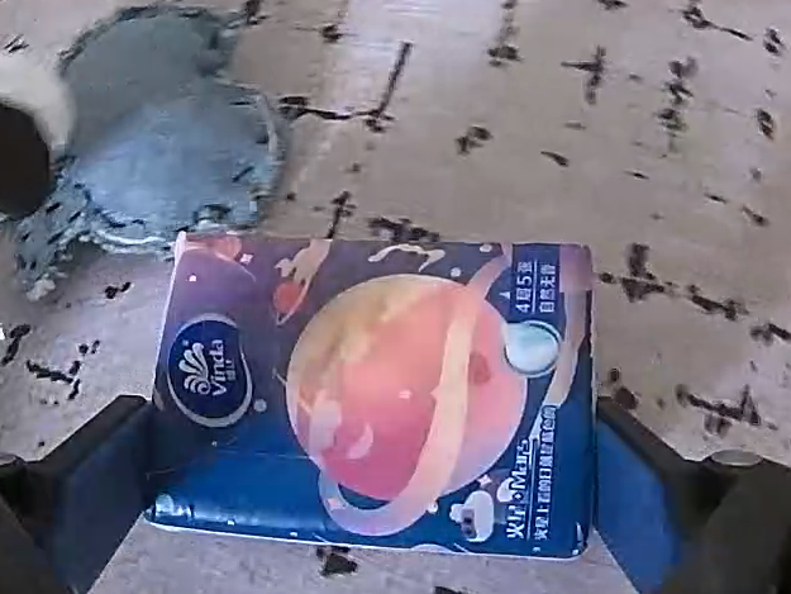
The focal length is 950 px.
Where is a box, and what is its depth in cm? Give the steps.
Pixel: (341, 393)
Opposite edges: (155, 391), (592, 401)
Span in pixels = √((592 − 155)² + (401 − 391)²) = 437 px
Actual span ≈ 6.2 cm
Distance = focal length × actual span ÷ span in pixels = 950 × 6.2 ÷ 437 = 13.5 cm
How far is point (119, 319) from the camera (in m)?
0.19
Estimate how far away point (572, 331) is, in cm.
12.7
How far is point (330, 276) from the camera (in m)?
0.14
